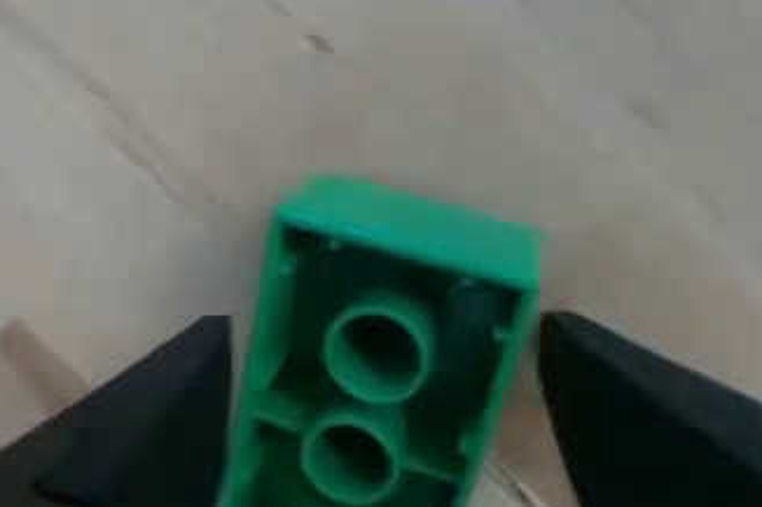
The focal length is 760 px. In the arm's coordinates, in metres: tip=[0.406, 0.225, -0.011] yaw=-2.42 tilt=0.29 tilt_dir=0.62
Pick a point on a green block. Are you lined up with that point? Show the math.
Green block: pixel (375, 412)
Where the gripper would land: (404, 343)
Error right in the image ~ 0.001 m
Error up in the image ~ 0.003 m
Image right, in the arm's axes = (cos(yaw), sin(yaw)) = (cos(-2.42), sin(-2.42)) = (-0.751, -0.661)
Image up, in the arm's axes = (-sin(yaw), cos(yaw)) = (0.661, -0.751)
Move = error right * image right + error up * image up = 0.001 * (-0.751, -0.661) + 0.003 * (0.661, -0.751) = (0.001, -0.003) m
Target = tip + move = (0.406, 0.225) + (0.001, -0.003) = (0.407, 0.222) m
Length of the move = sqrt(0.001**2 + (-0.003)**2) = 0.003 m
Lined up (within 0.02 m)? 0.003 < 0.02, so yes
